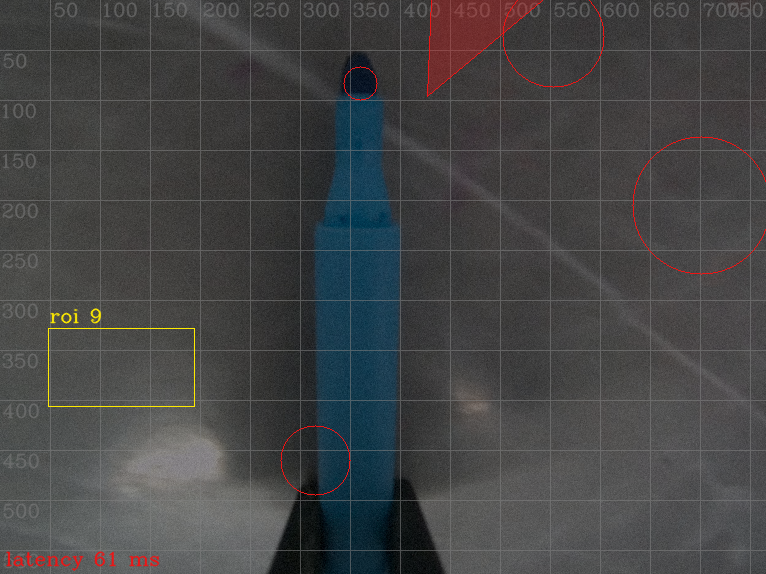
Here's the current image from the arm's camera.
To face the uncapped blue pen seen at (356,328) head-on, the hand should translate 0.2 cm right and 4.6 cm up.
